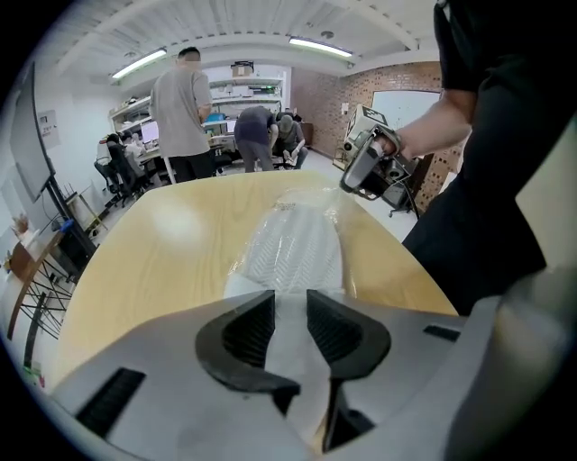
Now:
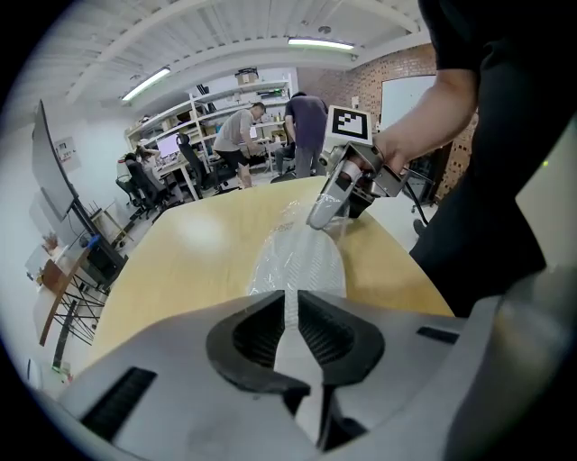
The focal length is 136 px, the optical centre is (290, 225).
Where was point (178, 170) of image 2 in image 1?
[160, 157]
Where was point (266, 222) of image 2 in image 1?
[259, 206]
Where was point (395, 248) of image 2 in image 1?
[383, 235]
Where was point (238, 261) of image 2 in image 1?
[231, 241]
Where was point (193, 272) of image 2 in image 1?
[179, 252]
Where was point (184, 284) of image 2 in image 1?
[169, 264]
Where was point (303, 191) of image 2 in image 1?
[298, 180]
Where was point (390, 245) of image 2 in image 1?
[379, 232]
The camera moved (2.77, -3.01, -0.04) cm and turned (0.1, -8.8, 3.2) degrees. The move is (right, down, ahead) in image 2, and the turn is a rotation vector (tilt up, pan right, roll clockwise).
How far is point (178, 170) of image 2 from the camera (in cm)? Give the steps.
Same point in image 1: (160, 157)
Lens distortion: too large to triangulate
Depth ≈ 252.9 cm
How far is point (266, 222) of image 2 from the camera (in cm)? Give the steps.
Same point in image 1: (259, 206)
Lens distortion: small
With the camera's turn undone = (259, 206) rotated by (-0.1, 8.8, -3.2) degrees = (279, 208)
Disparity in y = 208 - 222 = -14 px
Pixels from centre = 208 - 225 = -17 px
Depth = (focal length · move down - pixels from centre · move ahead) / disparity = (136 · (-3.01) - (-17) · (-0.04)) / (-14) = (-409.36 - 0.68) / (-14) = -410.04 / (-14) = 29.3 cm
